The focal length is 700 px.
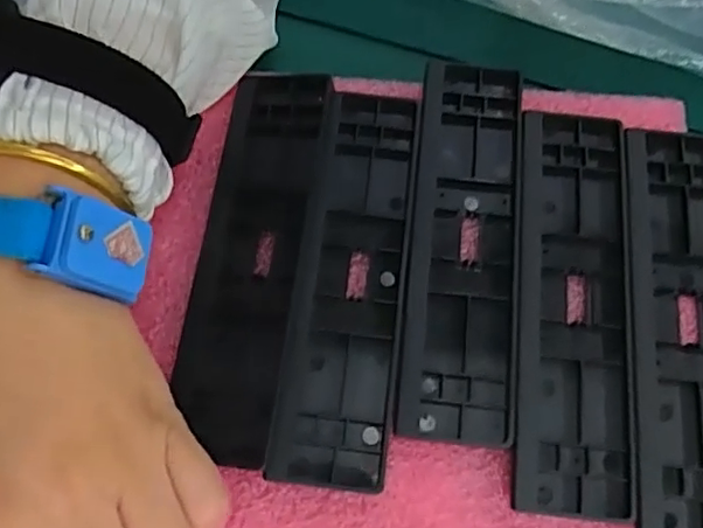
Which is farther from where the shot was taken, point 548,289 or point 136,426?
point 548,289

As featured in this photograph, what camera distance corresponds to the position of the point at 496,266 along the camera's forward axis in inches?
10.80

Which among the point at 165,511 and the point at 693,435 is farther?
the point at 693,435

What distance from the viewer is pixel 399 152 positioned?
292 mm

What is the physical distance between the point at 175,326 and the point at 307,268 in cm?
5.6

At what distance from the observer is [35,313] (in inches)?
8.13

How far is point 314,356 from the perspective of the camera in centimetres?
26.0

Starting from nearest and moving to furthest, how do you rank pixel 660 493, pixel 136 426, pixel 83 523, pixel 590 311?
pixel 83 523
pixel 136 426
pixel 660 493
pixel 590 311

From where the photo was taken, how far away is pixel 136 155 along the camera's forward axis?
24.0 cm

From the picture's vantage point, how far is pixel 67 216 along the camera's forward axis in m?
0.211

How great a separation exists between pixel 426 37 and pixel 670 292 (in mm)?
165

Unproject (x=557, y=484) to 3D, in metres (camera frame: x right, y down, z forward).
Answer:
(0.072, 0.077, 0.247)

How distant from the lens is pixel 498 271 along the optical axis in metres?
0.273

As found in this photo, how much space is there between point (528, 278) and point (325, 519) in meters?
0.117

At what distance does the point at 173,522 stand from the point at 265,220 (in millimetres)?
118

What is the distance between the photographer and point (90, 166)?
227mm

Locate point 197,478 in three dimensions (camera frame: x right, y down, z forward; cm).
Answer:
(-4.7, 6.5, 21.3)

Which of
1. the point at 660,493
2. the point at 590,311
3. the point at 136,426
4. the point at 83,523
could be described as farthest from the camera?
the point at 590,311

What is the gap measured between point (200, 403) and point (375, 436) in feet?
0.212

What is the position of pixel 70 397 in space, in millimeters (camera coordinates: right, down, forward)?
(-80, 38, 200)

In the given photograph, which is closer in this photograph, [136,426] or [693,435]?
[136,426]

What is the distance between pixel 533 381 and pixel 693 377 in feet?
0.200

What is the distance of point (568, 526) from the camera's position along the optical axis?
247 mm
